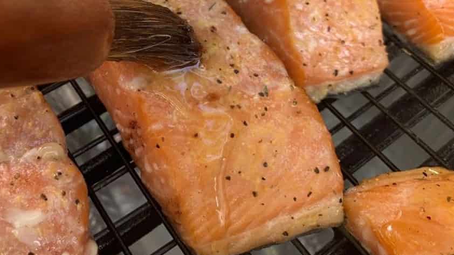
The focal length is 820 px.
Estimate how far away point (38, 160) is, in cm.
28.7
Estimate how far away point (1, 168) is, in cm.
28.3
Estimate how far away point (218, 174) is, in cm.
29.0
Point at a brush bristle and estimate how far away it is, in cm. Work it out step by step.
Position in the image: (152, 36)
Edge pixels: (115, 18), (199, 59)
Size in pixels = sqrt((199 - 115)**2 + (59 - 18)**2) = 93 px
Physical size ~ 3.2 cm
Depth = focal length * physical size / size in pixels = 820 * 3.2 / 93 = 28.2 cm
